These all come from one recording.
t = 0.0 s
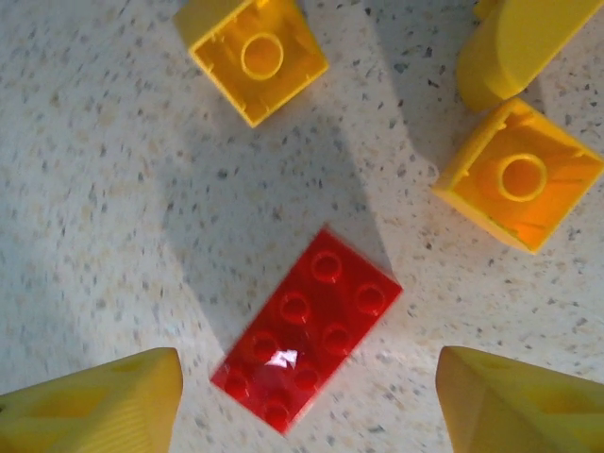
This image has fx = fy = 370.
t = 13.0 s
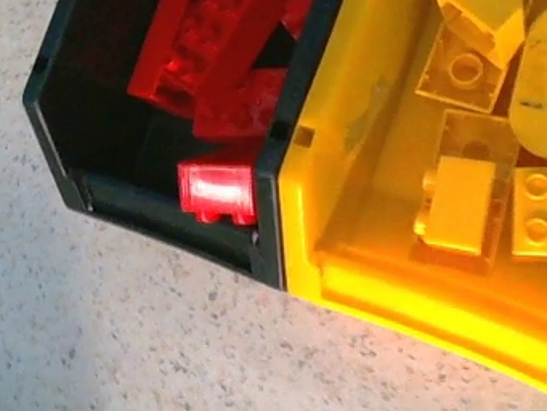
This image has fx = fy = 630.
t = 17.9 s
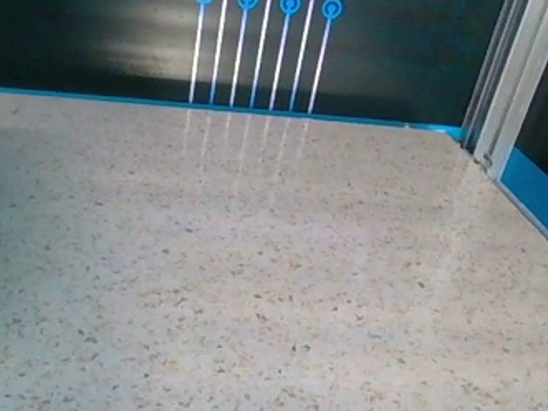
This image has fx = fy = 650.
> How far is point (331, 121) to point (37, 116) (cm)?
They're about 24.6 centimeters apart.
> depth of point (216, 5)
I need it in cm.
I'd estimate 53.8 centimeters.
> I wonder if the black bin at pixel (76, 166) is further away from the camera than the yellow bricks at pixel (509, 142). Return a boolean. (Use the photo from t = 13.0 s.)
True
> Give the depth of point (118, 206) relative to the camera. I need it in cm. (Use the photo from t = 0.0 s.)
I'd say 13.7 centimeters.
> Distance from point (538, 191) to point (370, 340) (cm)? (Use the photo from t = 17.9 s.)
I'd say 31.4 centimeters.
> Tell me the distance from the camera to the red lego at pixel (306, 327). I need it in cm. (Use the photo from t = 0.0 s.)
11.4 centimeters from the camera.
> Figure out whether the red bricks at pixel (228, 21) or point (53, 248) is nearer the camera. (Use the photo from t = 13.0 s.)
It looks like the red bricks at pixel (228, 21) is nearer.
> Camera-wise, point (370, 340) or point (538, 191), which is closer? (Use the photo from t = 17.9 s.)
Should be point (370, 340).
